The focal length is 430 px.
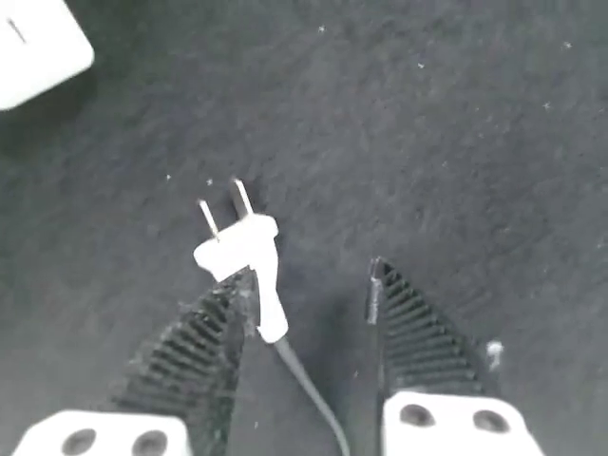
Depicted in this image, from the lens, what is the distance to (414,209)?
0.14 m

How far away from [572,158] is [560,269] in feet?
0.14

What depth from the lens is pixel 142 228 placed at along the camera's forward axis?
131mm

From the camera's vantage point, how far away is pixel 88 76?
4.59 inches

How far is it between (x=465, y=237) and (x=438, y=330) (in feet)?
0.19

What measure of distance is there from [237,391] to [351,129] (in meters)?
0.10

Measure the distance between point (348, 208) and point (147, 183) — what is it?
0.203 feet

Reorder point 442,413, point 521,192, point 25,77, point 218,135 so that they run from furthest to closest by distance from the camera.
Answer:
point 521,192 > point 218,135 > point 25,77 > point 442,413

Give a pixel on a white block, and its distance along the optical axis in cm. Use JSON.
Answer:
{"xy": [38, 48], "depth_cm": 10.1}

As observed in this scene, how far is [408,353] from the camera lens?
0.301 ft

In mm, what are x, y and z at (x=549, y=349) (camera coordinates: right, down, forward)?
(98, 50, 170)

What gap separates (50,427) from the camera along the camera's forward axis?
0.07m

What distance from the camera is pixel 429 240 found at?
14.7 cm

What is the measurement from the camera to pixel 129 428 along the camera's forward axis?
2.82 inches

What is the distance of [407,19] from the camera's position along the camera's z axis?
0.12 metres

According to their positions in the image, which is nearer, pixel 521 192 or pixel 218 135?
pixel 218 135

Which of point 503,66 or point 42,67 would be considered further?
point 503,66

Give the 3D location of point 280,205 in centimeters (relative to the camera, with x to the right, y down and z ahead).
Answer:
(-0.6, -0.5, 13.5)

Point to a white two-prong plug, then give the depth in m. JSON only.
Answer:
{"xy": [239, 253], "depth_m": 0.134}
